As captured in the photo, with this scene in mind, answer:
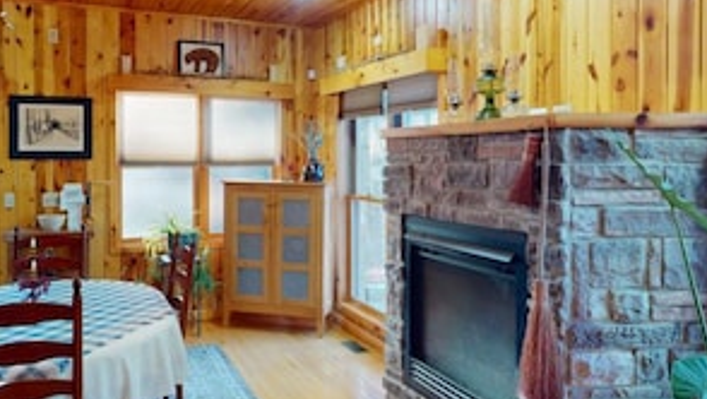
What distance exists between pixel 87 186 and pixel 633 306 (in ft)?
13.7

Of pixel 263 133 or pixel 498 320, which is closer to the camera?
pixel 498 320

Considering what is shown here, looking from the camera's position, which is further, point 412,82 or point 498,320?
point 412,82

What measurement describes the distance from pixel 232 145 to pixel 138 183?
0.88 m

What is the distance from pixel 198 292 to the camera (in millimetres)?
5116

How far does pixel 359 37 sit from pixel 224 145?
1.57m

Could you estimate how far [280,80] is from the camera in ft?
18.1

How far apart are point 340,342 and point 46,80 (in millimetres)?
3130

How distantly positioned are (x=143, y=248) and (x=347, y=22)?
2.56 m

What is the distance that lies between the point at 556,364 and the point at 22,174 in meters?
4.23

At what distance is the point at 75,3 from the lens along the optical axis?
4.73m

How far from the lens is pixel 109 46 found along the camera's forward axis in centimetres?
492

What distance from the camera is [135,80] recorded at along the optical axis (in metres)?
4.96

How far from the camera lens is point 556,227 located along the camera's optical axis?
7.36 ft

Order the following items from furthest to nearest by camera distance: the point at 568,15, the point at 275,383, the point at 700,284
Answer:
the point at 275,383, the point at 568,15, the point at 700,284

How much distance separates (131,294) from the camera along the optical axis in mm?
3018

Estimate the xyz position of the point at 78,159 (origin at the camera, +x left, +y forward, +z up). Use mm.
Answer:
(2264, 4897, 337)

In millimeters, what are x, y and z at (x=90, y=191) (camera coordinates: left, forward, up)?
(2176, 4944, 82)

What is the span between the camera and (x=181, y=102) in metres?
5.30

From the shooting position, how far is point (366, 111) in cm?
489

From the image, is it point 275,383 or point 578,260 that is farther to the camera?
point 275,383

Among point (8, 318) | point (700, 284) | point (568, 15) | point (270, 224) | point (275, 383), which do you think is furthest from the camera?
point (270, 224)

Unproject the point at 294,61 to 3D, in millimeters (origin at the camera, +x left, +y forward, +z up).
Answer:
(560, 5574, 1292)
